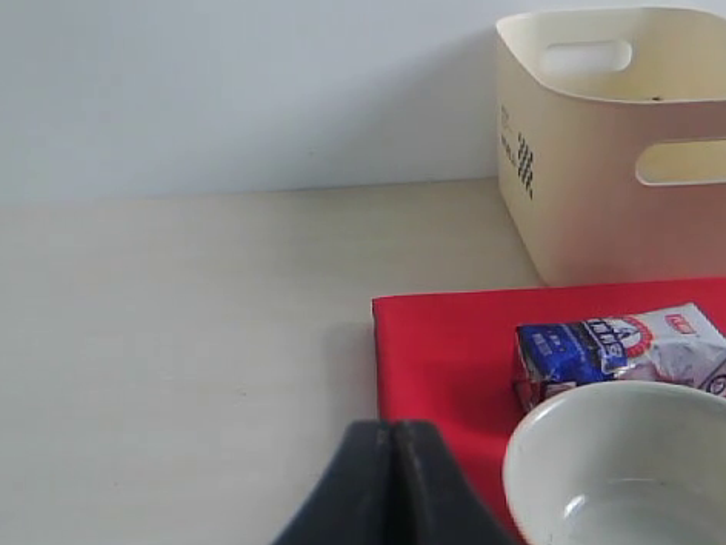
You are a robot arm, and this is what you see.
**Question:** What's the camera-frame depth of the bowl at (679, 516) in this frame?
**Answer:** 31.5 cm

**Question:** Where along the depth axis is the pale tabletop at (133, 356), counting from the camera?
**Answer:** 47.0 cm

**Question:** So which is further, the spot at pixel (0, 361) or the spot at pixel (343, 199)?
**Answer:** the spot at pixel (343, 199)

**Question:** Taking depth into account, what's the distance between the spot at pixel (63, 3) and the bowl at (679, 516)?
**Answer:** 54.0 cm

